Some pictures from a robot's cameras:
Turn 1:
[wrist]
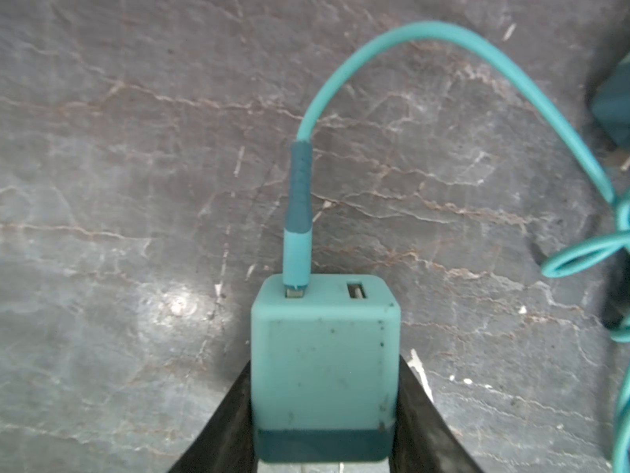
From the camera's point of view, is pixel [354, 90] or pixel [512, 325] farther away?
Pixel [512, 325]
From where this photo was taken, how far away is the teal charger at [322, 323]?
Around 6.9 cm
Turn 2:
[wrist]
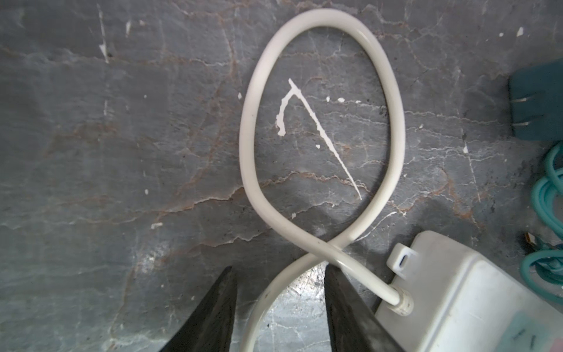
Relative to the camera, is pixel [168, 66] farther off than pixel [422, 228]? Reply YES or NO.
NO
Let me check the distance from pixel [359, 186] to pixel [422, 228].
Around 5.3 cm
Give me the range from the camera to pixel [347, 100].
Around 10.2 cm
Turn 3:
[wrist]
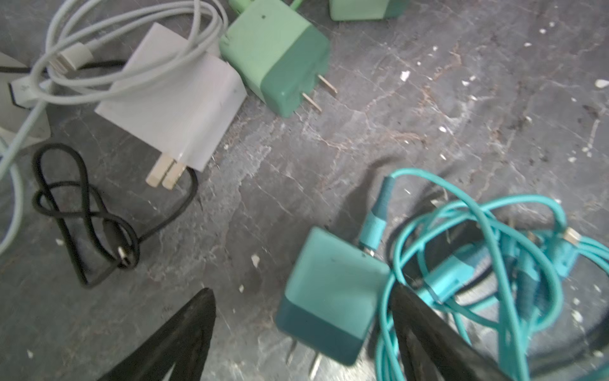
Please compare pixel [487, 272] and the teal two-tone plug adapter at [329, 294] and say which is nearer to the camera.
The teal two-tone plug adapter at [329, 294]
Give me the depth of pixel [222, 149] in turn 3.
Around 12.8 cm
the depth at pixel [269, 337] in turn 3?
Around 11.9 cm
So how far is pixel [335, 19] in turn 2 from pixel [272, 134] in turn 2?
Around 5.9 cm
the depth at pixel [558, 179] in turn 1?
Around 9.2 cm
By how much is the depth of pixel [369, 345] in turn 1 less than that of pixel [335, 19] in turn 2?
2.4 cm
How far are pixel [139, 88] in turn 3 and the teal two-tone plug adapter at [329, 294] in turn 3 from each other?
Around 12.6 cm
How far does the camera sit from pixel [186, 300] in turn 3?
Around 12.0 cm
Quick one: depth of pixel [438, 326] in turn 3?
Around 7.0 cm
